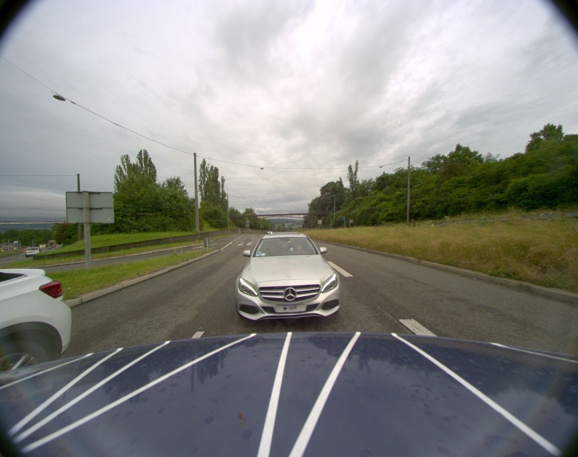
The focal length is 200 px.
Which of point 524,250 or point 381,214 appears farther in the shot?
point 381,214

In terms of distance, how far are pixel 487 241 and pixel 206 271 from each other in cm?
1025

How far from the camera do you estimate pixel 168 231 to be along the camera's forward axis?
93.6 feet

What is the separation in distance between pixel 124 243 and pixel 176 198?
11836 mm

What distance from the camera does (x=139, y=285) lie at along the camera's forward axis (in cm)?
641

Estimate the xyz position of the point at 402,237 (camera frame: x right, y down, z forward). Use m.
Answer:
(6.22, 0.41, 11.27)

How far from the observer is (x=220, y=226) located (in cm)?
5064

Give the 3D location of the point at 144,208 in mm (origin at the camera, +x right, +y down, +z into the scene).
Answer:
(-20099, -3088, 27987)

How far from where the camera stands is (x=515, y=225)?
23.2 ft

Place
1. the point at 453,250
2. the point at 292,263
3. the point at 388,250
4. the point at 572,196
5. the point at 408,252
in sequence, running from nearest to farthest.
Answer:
1. the point at 292,263
2. the point at 453,250
3. the point at 408,252
4. the point at 388,250
5. the point at 572,196

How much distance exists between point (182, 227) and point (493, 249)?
32957mm

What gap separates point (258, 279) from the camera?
11.1ft

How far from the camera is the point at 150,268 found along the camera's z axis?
28.4 feet

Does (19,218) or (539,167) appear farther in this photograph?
(19,218)

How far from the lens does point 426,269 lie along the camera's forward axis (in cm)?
735

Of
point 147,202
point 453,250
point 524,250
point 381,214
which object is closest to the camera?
point 524,250

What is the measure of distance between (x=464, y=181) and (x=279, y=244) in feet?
114

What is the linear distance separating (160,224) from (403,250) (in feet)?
97.5

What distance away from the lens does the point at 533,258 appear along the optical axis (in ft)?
17.1

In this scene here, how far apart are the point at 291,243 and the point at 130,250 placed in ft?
68.7

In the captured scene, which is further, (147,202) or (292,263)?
(147,202)

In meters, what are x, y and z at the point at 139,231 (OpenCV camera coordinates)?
(-20.15, 0.12, 27.08)

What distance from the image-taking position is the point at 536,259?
208 inches
